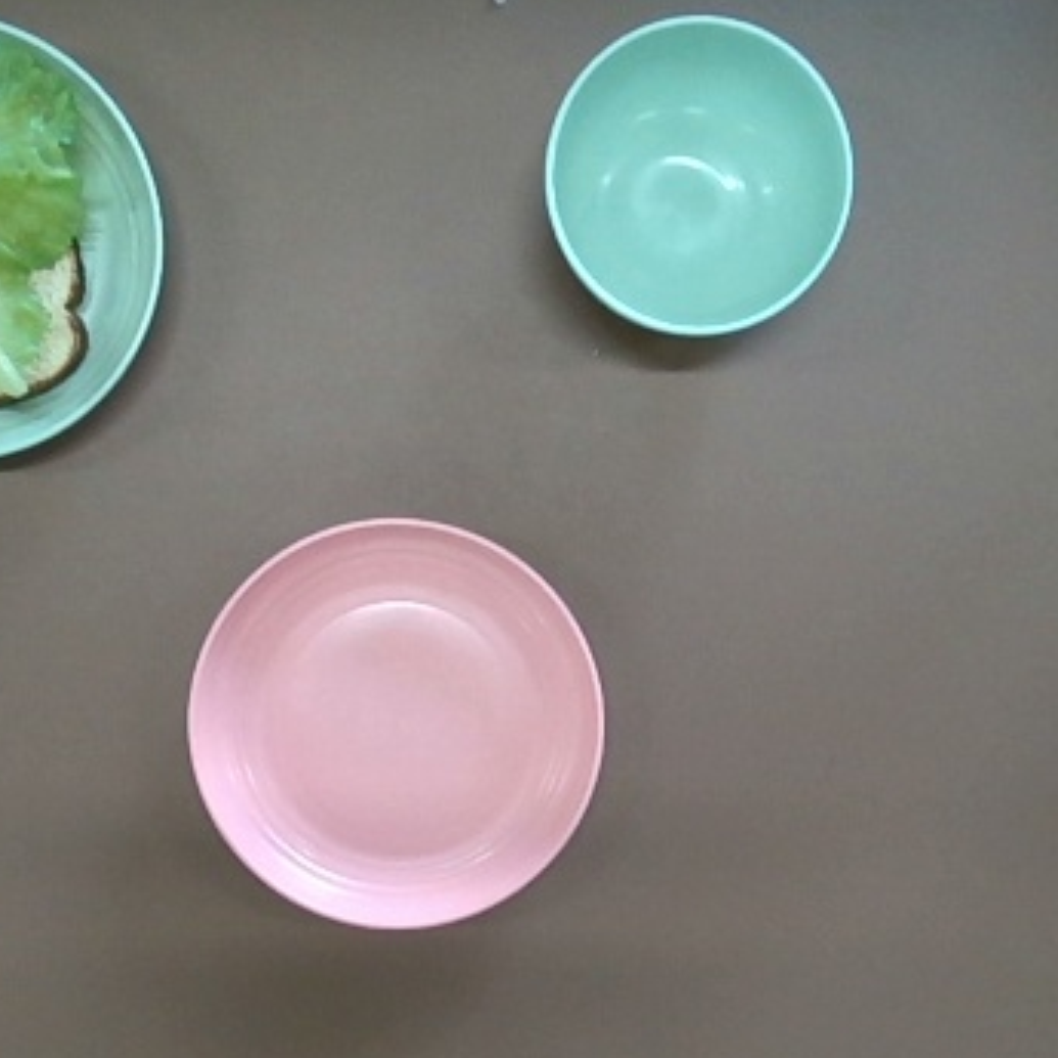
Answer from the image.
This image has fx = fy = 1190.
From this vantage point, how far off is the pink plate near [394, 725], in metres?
About 0.59 m
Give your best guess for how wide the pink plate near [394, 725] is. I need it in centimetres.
About 20 cm
